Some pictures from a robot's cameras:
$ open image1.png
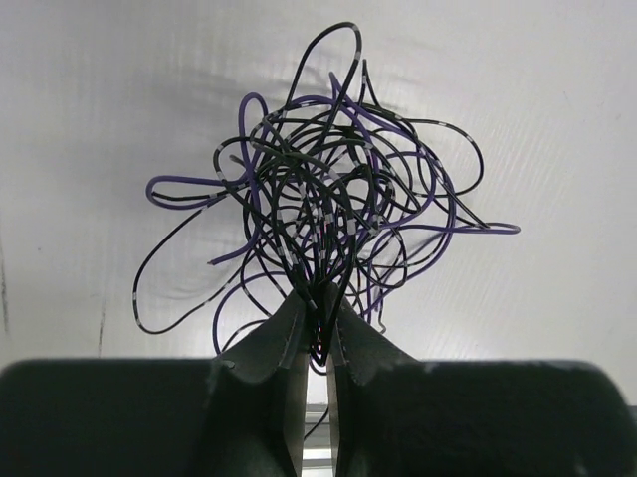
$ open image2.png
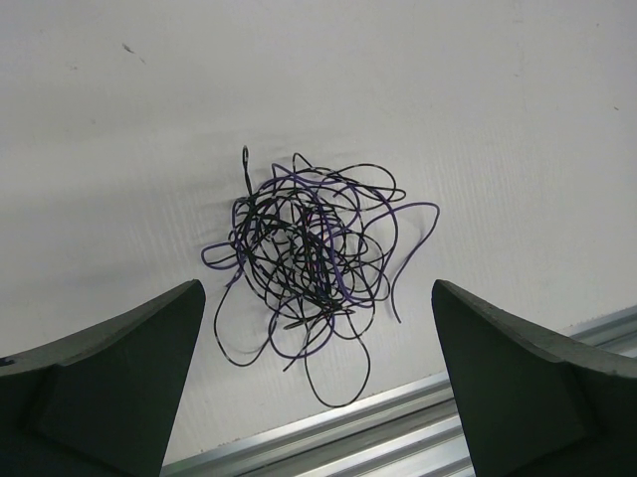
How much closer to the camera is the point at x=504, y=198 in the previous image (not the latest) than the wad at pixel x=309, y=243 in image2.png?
4.0 cm
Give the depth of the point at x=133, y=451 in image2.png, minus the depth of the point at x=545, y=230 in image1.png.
-13.5 cm
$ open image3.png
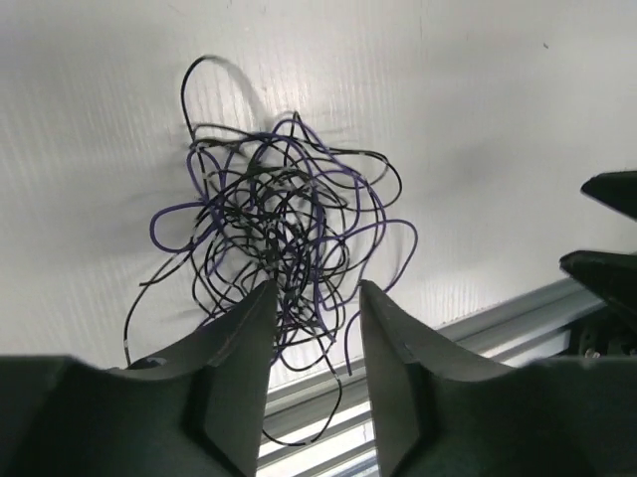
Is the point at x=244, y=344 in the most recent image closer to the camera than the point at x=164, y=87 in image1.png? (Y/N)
Y
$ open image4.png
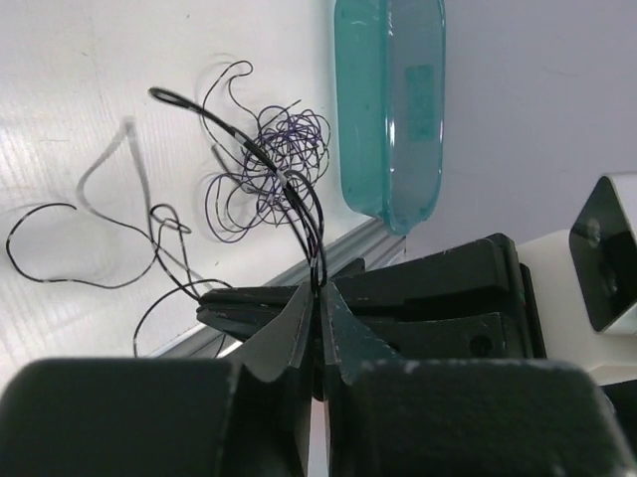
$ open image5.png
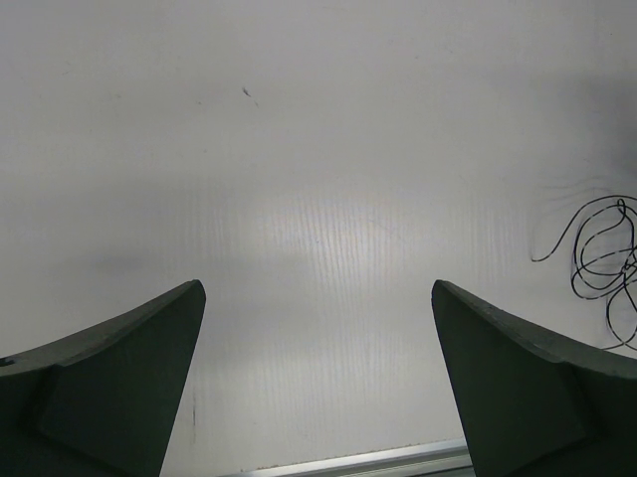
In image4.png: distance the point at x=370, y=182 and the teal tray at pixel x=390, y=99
about 10.8 cm
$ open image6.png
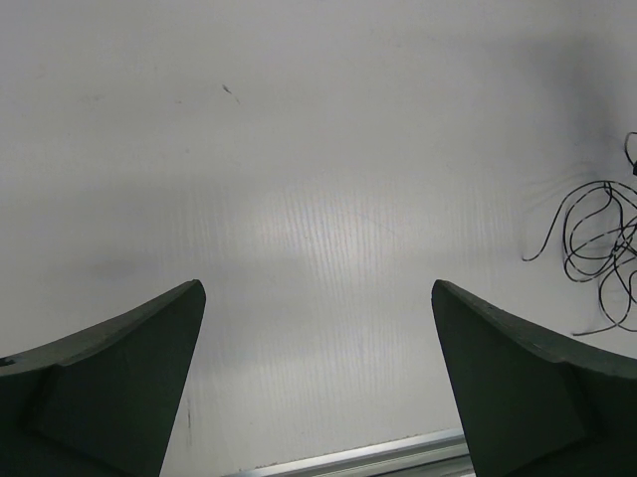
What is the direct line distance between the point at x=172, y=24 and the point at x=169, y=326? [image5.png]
about 23.5 cm
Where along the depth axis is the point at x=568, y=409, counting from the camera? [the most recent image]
about 6.6 cm
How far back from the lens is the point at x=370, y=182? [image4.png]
about 52.6 cm
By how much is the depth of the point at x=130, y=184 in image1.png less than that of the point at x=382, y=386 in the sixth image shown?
12.4 cm
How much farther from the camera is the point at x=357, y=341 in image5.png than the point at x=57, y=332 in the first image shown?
9.7 cm
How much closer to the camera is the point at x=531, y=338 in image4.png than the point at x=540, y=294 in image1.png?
11.2 cm
